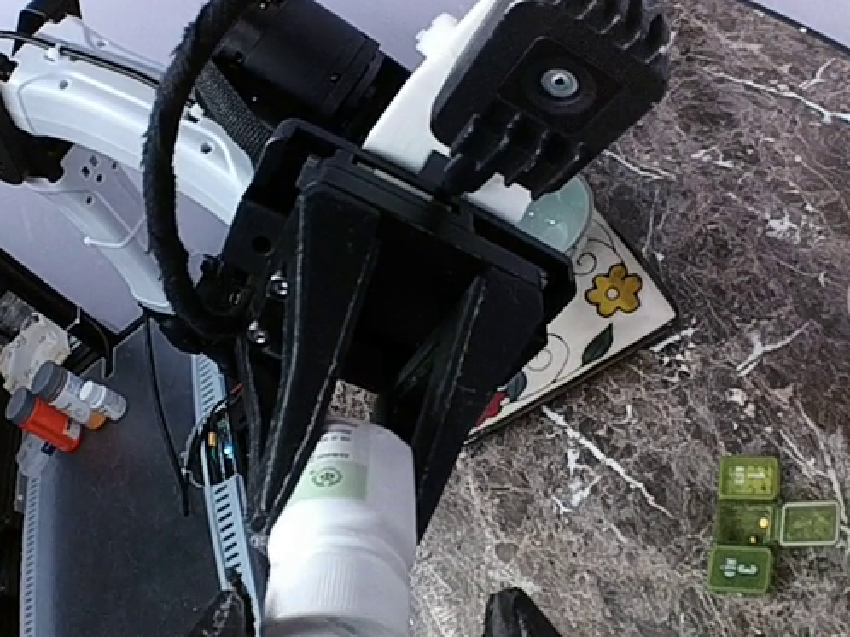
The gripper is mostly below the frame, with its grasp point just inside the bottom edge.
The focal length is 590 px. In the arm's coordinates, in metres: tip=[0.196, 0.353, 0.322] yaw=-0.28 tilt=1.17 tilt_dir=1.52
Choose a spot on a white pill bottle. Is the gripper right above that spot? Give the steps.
White pill bottle: at (342, 542)
Where the gripper would land: (368, 617)
Offset right in the image ≈ 0.001 m
Offset up in the image ≈ 0.012 m
Image right, in the arm's axes = (cos(yaw), sin(yaw)) = (cos(-0.28), sin(-0.28)) = (0.961, -0.276)
Image up, in the arm's axes = (-sin(yaw), cos(yaw)) = (0.276, 0.961)
Move = offset right · image right + offset up · image up = 0.001 · (0.961, -0.276) + 0.012 · (0.276, 0.961) = (0.004, 0.011) m
Target = tip + move = (0.196, 0.353) + (0.004, 0.011) = (0.200, 0.364) m
Distance to move = √(0.004² + 0.011²) = 0.012 m
Lined up (within 0.02 m)? 0.012 < 0.02, so yes
